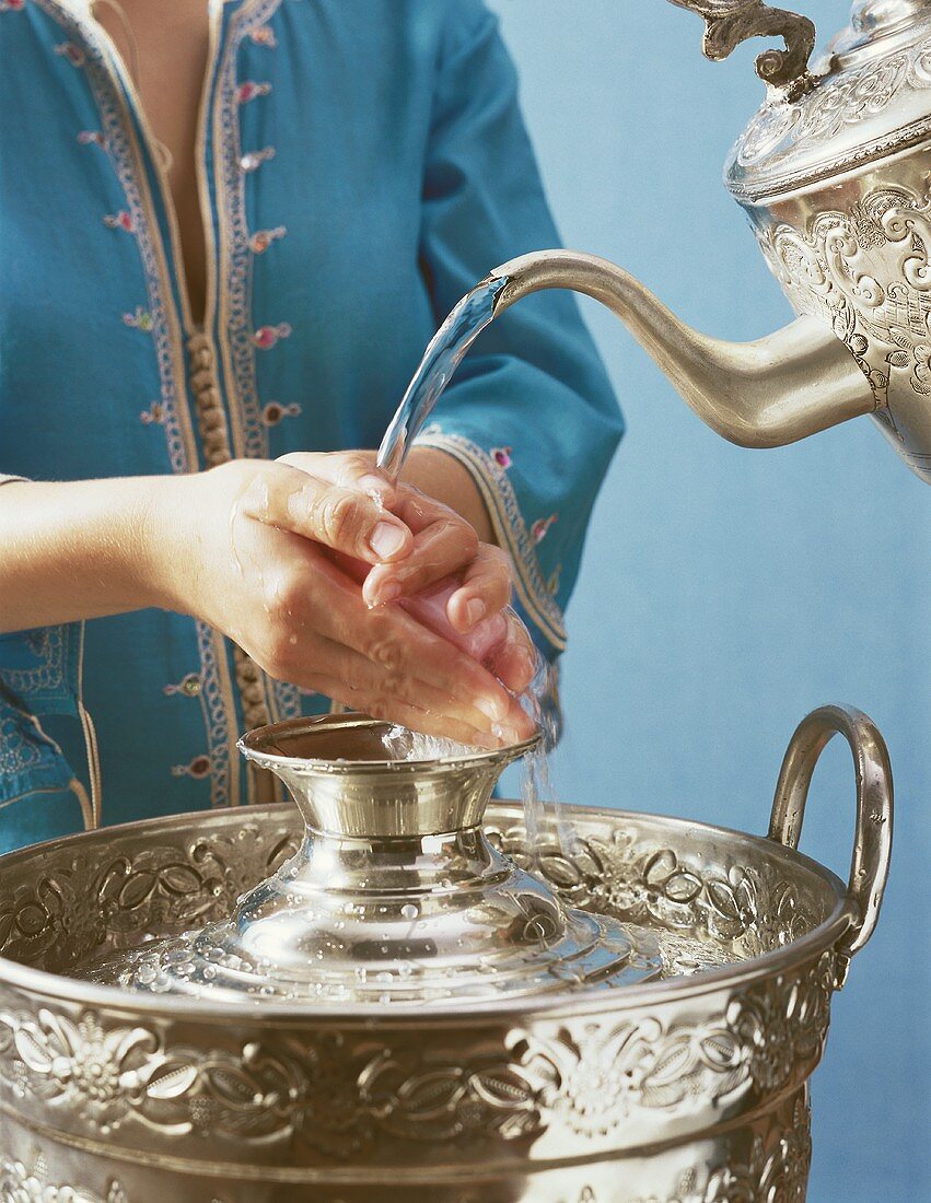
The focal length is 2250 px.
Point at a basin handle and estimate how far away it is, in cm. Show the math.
Position in the image: (868, 809)
Edge pixels: (826, 707), (838, 988)
Size in the image = sqrt((838 - 826)^2 + (988 - 707)^2) = 281 px
Physical size ≈ 11.2 cm
Distance from the camera = focal length * physical size / size in the image = 2250 * 11.2 / 281 = 89.7 cm
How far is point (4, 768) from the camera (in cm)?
115.5
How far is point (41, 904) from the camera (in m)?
0.996
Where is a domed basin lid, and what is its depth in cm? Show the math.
Position in the image: (390, 888)
Edge pixels: (82, 974), (654, 941)
Size in the image = sqrt((654 - 82)^2 + (974 - 941)^2) = 573 px
Physical size ≈ 22.2 cm
Distance from the camera = focal length * physical size / size in the image = 2250 * 22.2 / 573 = 87.2 cm
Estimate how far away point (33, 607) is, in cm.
106.7
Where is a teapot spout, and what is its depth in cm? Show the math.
Position in the image: (706, 365)
Edge pixels: (504, 265), (865, 412)
Size in the image = sqrt((865 - 504)^2 + (412 - 265)^2) = 390 px
Physical size ≈ 14.9 cm
Distance from the camera = focal length * physical size / size in the image = 2250 * 14.9 / 390 = 86.0 cm
